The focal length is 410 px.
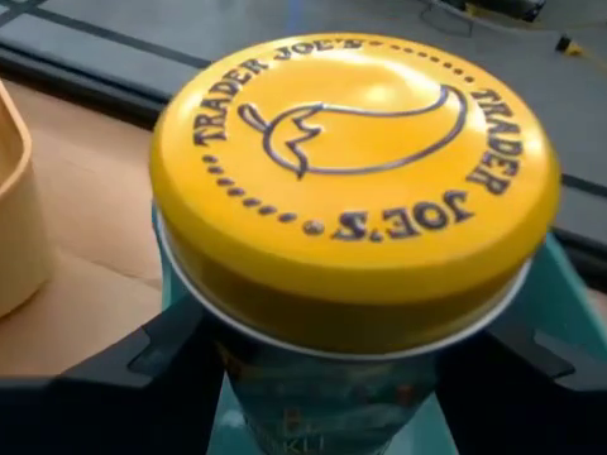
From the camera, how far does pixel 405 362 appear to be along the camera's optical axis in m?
0.062

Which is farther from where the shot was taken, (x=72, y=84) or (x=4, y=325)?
(x=72, y=84)

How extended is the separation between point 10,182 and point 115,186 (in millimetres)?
110

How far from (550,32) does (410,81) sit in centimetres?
306.2

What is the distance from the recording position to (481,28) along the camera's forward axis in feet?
8.015

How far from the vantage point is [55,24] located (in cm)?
180.3

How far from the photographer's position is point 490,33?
7.910 feet

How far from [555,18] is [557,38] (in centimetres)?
12.3

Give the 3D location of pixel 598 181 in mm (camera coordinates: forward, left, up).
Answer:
(1722, -1195, 187)

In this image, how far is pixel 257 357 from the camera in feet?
0.208

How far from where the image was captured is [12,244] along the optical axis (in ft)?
0.489

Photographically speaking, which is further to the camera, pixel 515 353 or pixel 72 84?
pixel 72 84

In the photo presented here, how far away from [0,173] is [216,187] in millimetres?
238

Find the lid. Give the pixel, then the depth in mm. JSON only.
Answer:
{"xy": [353, 177], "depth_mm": 53}

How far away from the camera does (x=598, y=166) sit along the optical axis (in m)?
1.789

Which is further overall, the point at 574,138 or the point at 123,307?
the point at 574,138

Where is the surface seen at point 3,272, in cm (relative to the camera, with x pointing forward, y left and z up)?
(15.7, 12.0, -1.8)

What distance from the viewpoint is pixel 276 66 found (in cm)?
6.6
